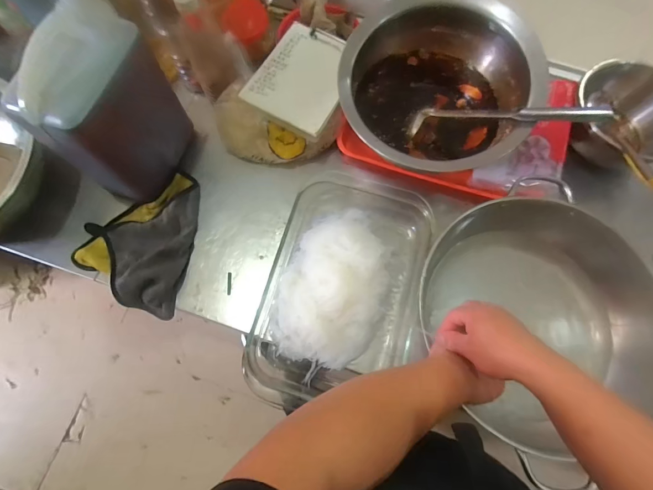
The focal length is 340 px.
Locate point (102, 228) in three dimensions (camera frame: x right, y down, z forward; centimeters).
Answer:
(-39.9, -3.0, 60.3)

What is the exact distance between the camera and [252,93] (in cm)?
59.9

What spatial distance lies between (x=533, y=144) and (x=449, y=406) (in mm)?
487

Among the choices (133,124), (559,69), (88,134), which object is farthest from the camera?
(559,69)

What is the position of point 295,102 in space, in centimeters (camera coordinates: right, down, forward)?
(-5.5, -25.5, 60.6)

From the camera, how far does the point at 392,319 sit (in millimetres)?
575

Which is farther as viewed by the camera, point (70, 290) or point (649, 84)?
point (70, 290)

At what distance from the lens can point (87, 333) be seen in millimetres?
1326

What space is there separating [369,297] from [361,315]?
31 mm

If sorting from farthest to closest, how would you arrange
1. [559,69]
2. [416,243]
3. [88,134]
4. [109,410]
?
[109,410] > [559,69] > [416,243] > [88,134]

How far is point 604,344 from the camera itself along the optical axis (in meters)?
0.552

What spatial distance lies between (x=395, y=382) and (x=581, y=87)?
0.640 m

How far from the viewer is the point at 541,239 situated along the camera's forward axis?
56.3 centimetres

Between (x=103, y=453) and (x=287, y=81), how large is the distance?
1401 millimetres

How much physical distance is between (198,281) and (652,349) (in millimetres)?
723

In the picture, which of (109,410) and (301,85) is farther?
(109,410)

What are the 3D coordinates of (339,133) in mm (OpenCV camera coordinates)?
(25, -213, 644)

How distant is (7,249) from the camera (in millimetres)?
610

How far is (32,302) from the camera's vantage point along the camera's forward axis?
1.312 metres

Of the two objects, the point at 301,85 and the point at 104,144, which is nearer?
the point at 104,144

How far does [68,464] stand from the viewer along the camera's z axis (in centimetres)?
119.2

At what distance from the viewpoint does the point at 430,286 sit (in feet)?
1.894

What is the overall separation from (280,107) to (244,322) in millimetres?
378
